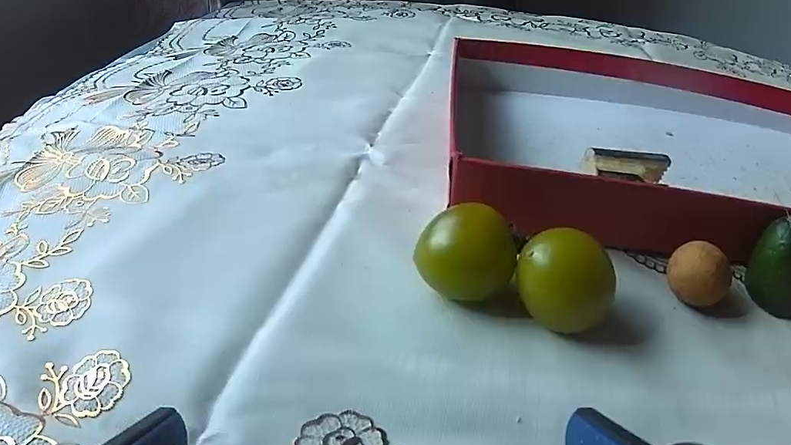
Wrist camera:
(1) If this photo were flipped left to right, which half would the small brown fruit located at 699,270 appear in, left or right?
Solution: Left
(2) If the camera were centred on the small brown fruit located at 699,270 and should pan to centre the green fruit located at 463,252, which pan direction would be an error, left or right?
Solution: Right
